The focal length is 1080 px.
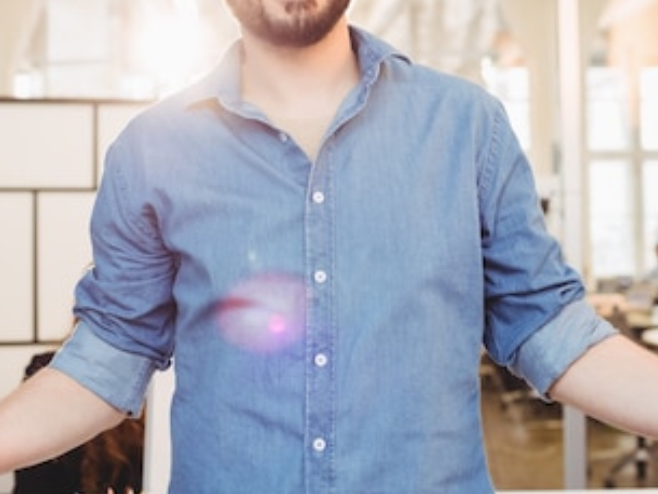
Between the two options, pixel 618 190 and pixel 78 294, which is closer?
pixel 78 294

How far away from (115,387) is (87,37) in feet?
9.45

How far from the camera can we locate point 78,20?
4.04 m

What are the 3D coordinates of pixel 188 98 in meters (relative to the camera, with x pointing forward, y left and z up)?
(1.37, 0.18, 0.19)

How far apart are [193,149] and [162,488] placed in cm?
105

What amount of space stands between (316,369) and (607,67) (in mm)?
3223

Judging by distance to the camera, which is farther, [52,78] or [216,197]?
[52,78]

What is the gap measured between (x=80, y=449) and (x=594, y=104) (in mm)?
2302

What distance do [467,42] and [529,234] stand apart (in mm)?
2853

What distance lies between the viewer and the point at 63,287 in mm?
4103

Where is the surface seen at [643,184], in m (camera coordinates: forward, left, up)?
(4.20, -1.18, 0.24)

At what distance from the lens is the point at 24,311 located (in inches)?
160

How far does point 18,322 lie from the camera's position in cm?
407

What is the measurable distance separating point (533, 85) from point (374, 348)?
3077 millimetres

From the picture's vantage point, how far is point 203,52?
13.4ft

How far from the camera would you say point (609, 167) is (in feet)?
13.7

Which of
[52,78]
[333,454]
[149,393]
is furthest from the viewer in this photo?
[52,78]

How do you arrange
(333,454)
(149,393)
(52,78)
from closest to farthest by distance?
(333,454) < (149,393) < (52,78)

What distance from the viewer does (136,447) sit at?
317 centimetres

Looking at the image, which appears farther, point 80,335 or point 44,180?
point 44,180

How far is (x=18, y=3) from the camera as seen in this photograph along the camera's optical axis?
4.02 meters

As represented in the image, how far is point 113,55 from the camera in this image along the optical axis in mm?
4048

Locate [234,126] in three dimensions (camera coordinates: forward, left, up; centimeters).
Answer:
(133, 12, 15)
